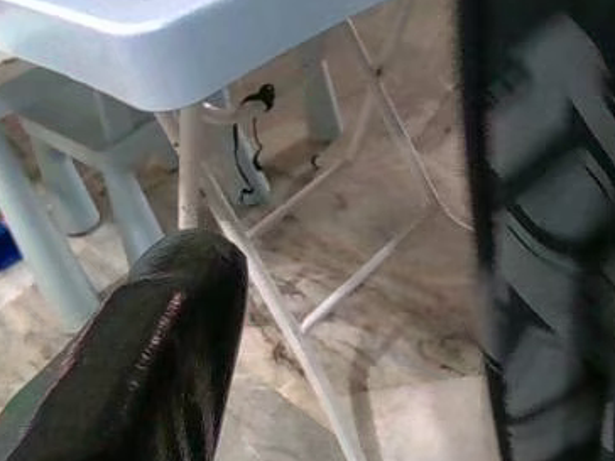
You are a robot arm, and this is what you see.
Q: Could you work out the distance between the surface at column 269, row 439 and the surface at column 144, row 456?
A: 99.6cm
Q: Could you work out the distance between the surface at column 112, row 245 and the surface at column 212, row 254?
A: 136.6cm
Q: Could you work out the distance between the surface at column 276, row 350 and the surface at column 367, row 426?
A: 21.6cm
Q: Where along the depth axis is the surface at column 367, row 426, counting from the camera?
A: 100.0cm
